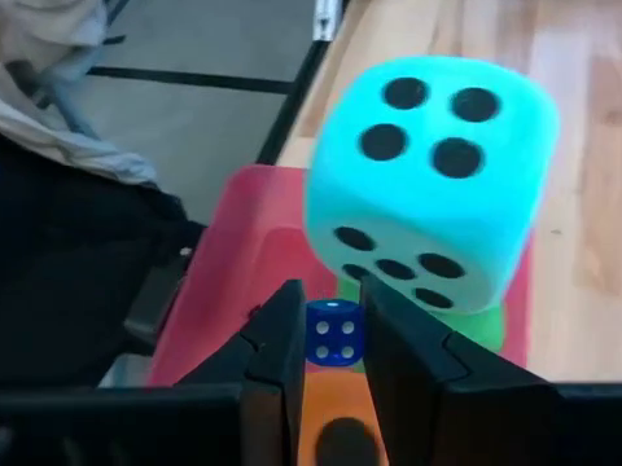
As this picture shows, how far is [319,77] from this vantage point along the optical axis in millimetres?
408

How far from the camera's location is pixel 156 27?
205.8 centimetres

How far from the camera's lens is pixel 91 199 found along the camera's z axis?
62.6 cm

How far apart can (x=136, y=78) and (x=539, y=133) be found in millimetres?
2044

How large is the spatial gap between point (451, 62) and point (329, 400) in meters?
0.132

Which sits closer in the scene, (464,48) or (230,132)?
(464,48)

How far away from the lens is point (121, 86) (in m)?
1.858

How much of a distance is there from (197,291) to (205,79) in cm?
170.3

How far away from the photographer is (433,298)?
0.176 m

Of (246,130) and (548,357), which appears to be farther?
(246,130)

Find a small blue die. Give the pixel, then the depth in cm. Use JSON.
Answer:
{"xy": [333, 333], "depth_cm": 10.0}

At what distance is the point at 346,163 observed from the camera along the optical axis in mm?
148

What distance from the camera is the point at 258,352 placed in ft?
0.221

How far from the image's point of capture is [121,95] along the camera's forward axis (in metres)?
1.824

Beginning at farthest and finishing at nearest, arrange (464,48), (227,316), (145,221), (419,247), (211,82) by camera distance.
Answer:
1. (211,82)
2. (145,221)
3. (464,48)
4. (227,316)
5. (419,247)

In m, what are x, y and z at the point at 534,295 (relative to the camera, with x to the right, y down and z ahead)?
(0.142, 0.040, 0.272)

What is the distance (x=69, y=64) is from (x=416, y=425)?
682 millimetres

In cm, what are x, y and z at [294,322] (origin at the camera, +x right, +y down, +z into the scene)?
(-0.3, 1.7, 7.9)
